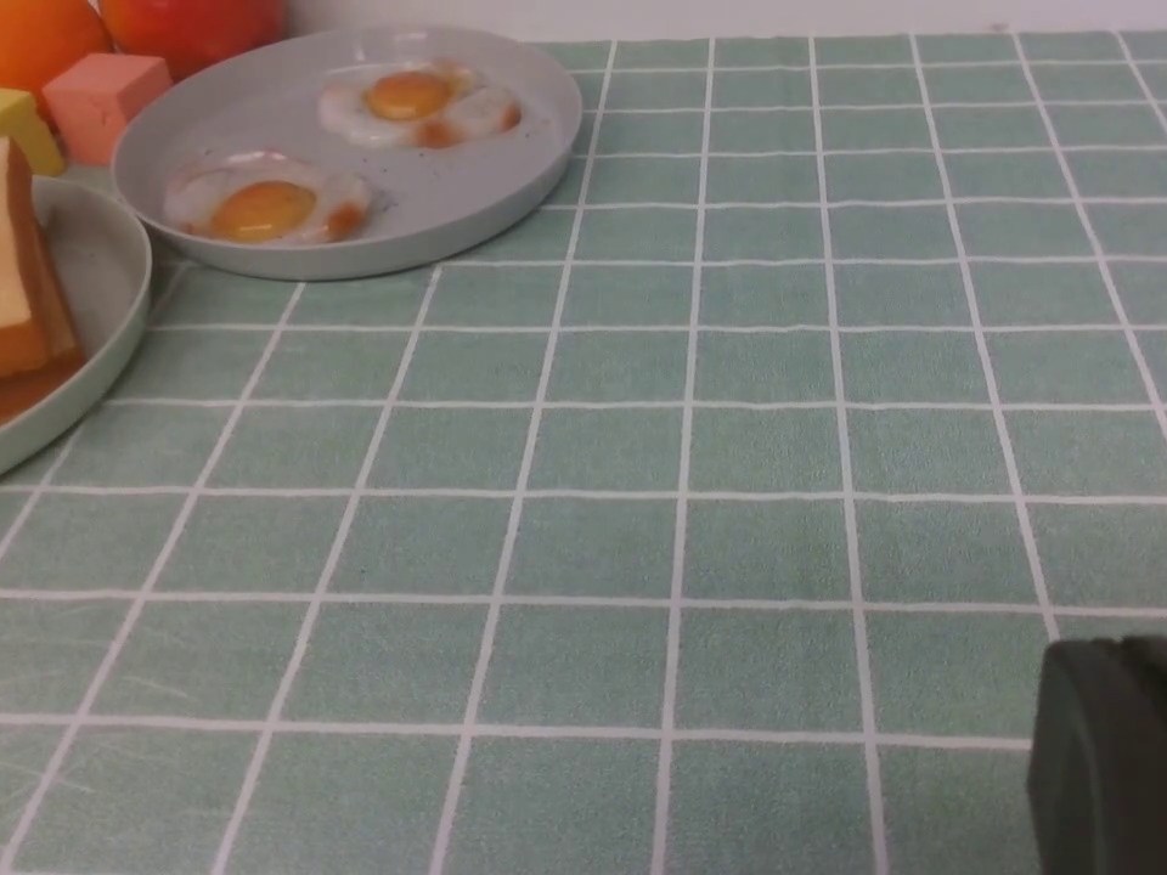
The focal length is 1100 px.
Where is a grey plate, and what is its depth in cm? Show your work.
Pixel: (460, 192)
Edge pixels: (113, 179), (578, 129)
Apparent size = √((578 − 113)² + (179 − 129)²) = 468 px
Physical size ≈ 18.7 cm
Depth = focal length × physical size / apparent size = 1100 × 18.7 / 468 = 44.0 cm
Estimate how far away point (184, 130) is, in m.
0.485
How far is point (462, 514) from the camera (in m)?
0.325
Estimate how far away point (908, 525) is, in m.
0.312
